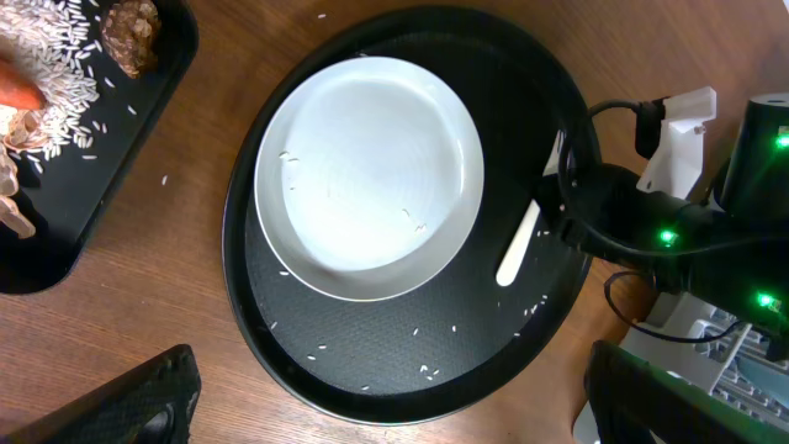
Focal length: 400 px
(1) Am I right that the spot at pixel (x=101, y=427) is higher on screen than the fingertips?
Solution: No.
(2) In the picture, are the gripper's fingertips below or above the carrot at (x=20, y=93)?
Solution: The gripper's fingertips appear below the carrot at (x=20, y=93) in the picture.
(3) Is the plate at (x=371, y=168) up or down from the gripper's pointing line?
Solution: For pointing at the plate at (x=371, y=168), the required vertical shift in the gripper's own frame is down.
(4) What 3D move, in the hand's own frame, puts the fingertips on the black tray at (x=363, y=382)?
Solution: Go 31 millimeters left, 222 millimeters down and 195 millimeters forward.
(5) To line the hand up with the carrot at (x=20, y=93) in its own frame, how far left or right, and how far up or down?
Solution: To center the carrot at (x=20, y=93) on the tool axis, the gripper moves 207 millimeters left and 40 millimeters up.
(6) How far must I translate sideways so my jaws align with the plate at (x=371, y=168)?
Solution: About 20 millimeters left.
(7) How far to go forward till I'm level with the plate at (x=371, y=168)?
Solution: Something like 236 millimeters.
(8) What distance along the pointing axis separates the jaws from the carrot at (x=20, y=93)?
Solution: Still 156 millimeters.
